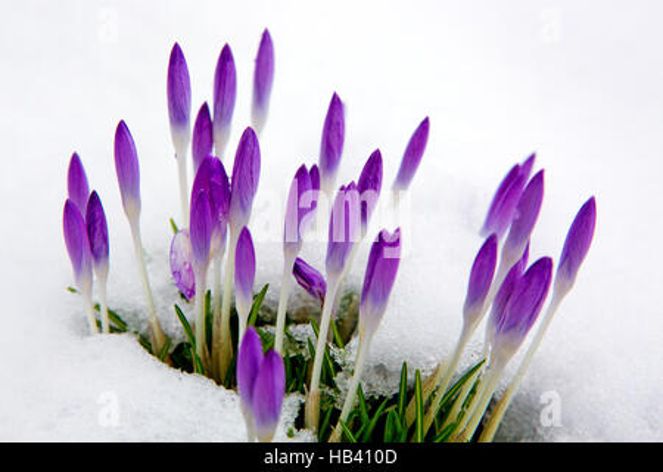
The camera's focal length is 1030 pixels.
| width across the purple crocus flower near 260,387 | 0.6 inches |
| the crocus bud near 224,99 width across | 0.3 inches |
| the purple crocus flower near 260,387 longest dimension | 1.6 inches |
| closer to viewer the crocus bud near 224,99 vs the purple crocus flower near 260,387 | the purple crocus flower |
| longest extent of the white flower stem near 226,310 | 2.7 inches |
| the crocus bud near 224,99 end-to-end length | 1.9 inches |
